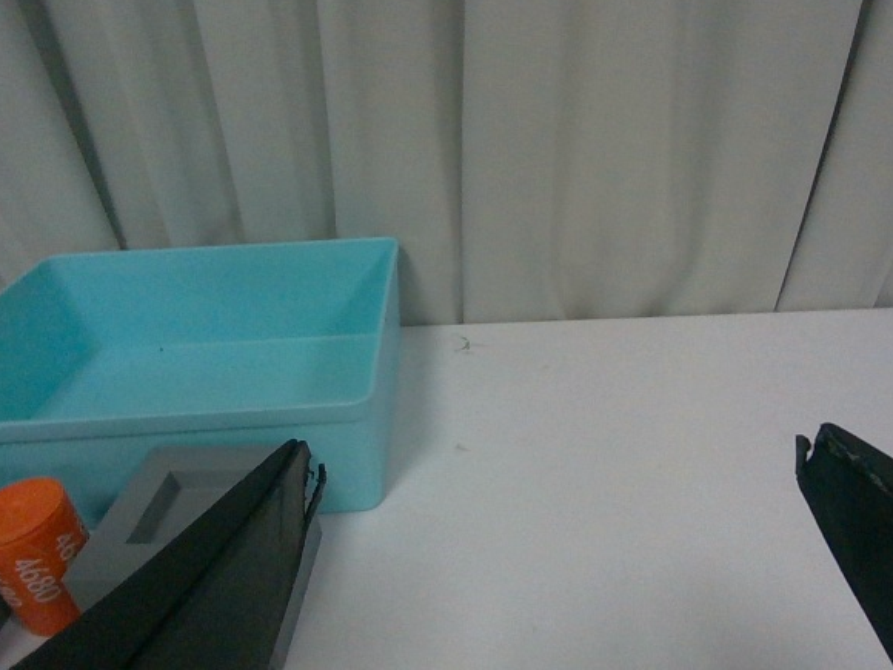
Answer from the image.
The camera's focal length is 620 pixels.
(1) How far ahead, along the approach direction, is the orange cylinder from the gripper fingers, in centimetres?
Solution: 13.8
(2) how much do we shift the wrist sideways to center the fingers on the orange cylinder
Report lengths in centimetres.
Solution: left 24.0
(3) To have my jaws aim straight at the orange cylinder, which way in my camera view: up or down?
Solution: down
